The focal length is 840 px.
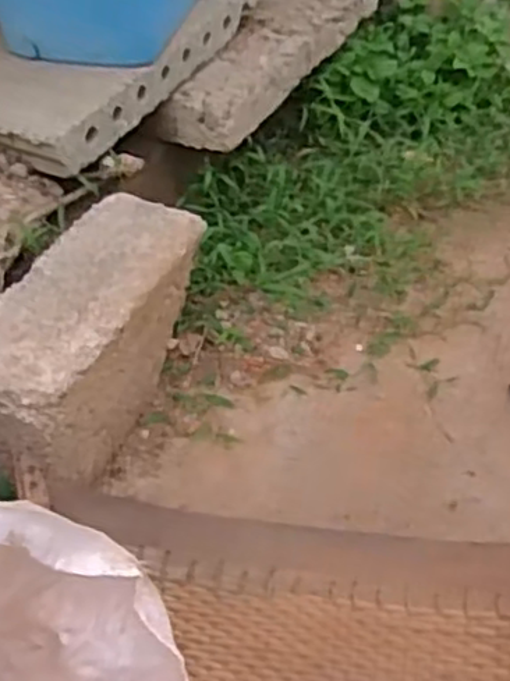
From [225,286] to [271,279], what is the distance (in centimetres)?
6.5

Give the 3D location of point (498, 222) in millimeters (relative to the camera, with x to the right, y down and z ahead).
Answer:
(369, -179, 1324)

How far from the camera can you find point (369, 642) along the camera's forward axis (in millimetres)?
679

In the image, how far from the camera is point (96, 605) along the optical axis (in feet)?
1.437

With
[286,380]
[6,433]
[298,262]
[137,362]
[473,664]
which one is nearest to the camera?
[473,664]

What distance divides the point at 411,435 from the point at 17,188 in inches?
22.05

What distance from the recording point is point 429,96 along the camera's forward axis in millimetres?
1462

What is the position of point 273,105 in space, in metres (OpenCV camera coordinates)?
(0.025, -0.336, 1.229)

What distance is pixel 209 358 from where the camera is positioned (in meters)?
1.087

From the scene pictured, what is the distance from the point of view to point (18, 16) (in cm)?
104.3

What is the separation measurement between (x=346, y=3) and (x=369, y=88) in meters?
0.142

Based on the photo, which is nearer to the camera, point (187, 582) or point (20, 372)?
point (187, 582)

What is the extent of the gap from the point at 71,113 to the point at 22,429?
1.380 ft

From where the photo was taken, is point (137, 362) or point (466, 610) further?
point (137, 362)

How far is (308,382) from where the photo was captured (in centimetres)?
108.1

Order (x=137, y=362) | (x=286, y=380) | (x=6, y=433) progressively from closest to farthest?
(x=6, y=433)
(x=137, y=362)
(x=286, y=380)

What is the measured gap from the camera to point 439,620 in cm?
68.3

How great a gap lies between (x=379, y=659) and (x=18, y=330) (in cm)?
46.2

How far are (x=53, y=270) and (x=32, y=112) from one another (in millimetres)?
225

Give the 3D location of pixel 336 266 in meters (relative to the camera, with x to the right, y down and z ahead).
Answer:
(0.113, -0.103, 1.204)

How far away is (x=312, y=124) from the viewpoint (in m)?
1.388

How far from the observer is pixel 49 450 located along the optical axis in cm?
78.7
